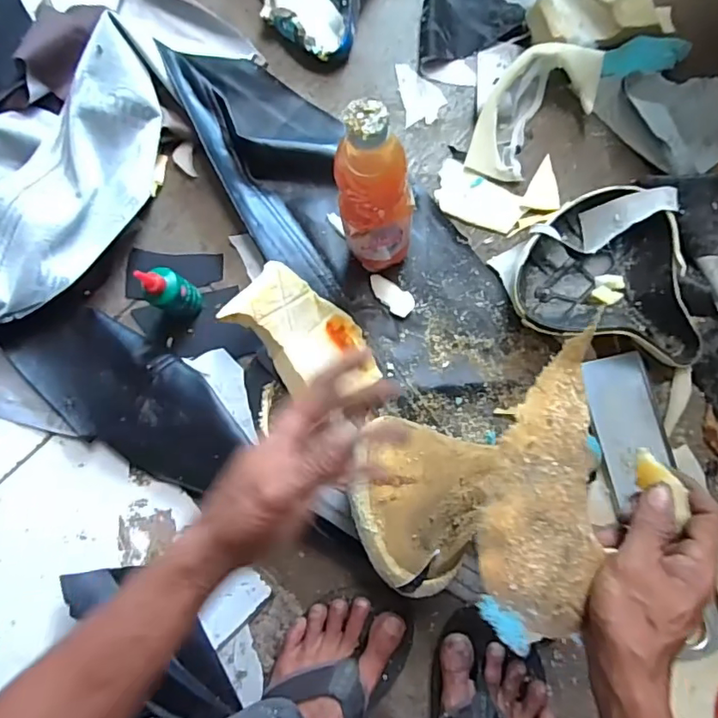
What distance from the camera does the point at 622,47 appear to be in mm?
626

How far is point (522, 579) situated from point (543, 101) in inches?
21.62

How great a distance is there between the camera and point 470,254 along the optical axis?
24.60 inches

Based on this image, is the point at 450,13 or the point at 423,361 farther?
the point at 450,13

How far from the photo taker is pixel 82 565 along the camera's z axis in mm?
584

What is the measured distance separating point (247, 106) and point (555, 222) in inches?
15.35

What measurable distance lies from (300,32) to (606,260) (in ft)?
1.470

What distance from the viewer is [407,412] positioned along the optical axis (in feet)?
1.953

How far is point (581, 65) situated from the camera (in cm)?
61.0

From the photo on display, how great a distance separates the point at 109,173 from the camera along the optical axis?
2.093 ft

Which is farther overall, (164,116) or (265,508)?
(164,116)

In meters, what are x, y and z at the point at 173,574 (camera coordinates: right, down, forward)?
(-0.114, 0.132, 0.333)

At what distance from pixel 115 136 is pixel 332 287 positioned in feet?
1.006

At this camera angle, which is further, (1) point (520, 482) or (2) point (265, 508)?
(1) point (520, 482)

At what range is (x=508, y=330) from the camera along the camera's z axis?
24.09 inches

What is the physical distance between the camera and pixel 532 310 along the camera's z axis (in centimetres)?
60.0

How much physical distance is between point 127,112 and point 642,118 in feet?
1.928

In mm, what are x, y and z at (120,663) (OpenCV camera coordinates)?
(-143, 183, 325)

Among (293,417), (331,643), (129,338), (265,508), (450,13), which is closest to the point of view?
(265,508)

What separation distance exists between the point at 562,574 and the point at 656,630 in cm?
6.1

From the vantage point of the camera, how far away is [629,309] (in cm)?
59.2

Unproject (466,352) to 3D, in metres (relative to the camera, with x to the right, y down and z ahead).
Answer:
(0.122, -0.007, 0.610)

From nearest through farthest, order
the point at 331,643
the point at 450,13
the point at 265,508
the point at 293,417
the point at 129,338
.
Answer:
the point at 265,508, the point at 293,417, the point at 331,643, the point at 129,338, the point at 450,13
